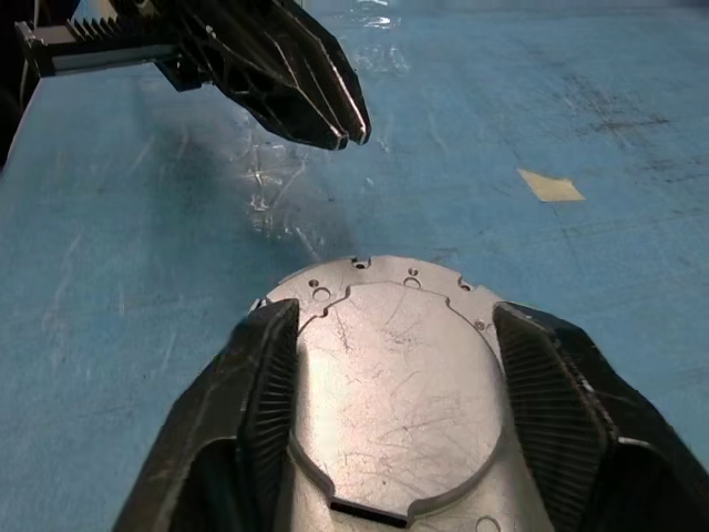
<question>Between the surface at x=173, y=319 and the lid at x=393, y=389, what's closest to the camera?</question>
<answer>Depth-wise, of the surface at x=173, y=319 and the lid at x=393, y=389, the nearer is the lid at x=393, y=389.</answer>
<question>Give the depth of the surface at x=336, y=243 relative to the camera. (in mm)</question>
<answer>Measured from the camera, the surface at x=336, y=243 is 199 millimetres away.</answer>
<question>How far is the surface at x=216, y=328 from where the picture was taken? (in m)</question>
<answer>The distance from the camera to the surface at x=216, y=328 is 0.171 metres.</answer>
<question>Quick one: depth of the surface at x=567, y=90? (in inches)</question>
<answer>The range from the camera to the surface at x=567, y=90 is 11.8 inches.</answer>
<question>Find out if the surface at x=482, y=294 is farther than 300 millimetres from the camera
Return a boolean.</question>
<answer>false</answer>
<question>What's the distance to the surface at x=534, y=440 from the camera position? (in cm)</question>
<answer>In camera coordinates, the surface at x=534, y=440 has a depth of 8.2 centimetres.</answer>
